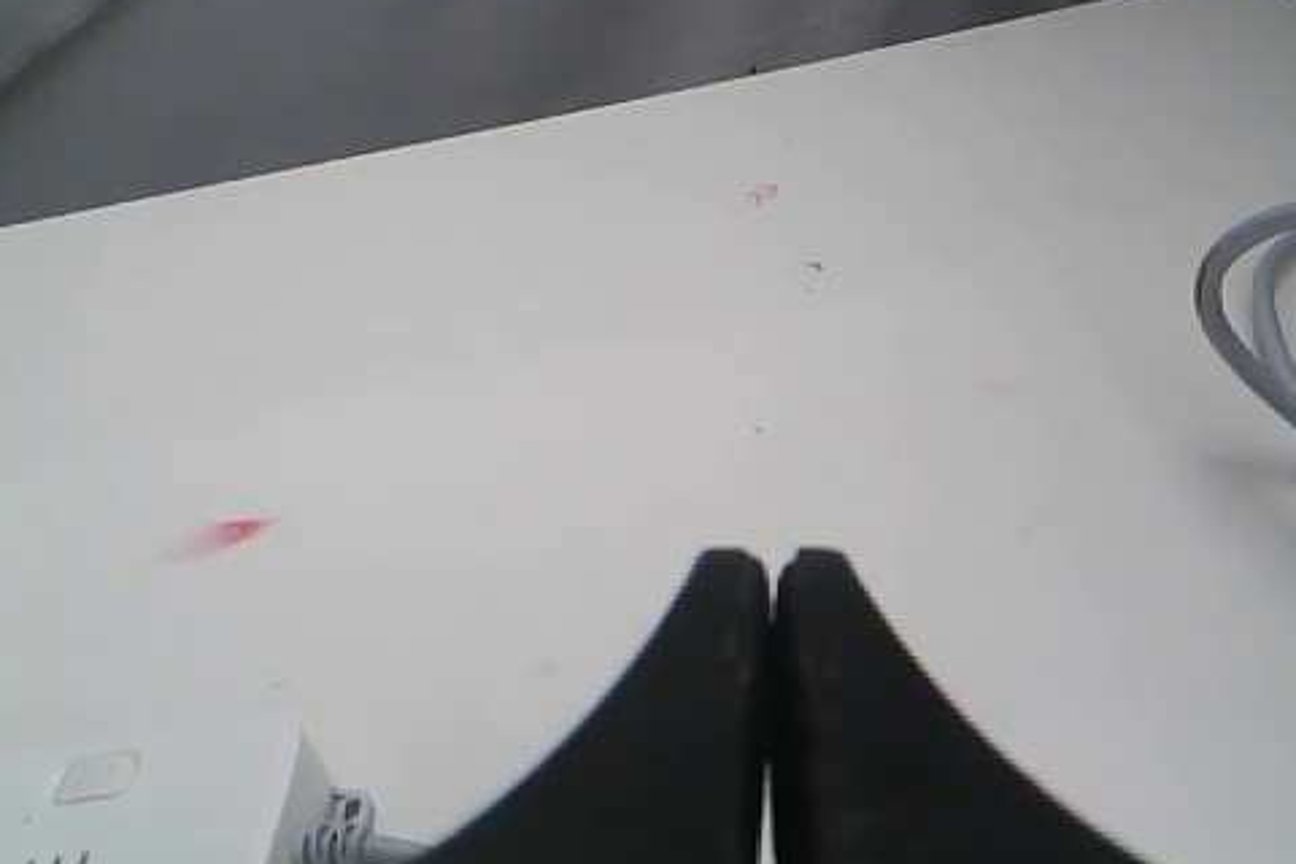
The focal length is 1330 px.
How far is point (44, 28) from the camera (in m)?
0.871
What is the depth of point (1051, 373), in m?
0.436
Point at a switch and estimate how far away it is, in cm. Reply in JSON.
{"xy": [98, 776], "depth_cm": 32.0}
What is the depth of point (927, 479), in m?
0.404
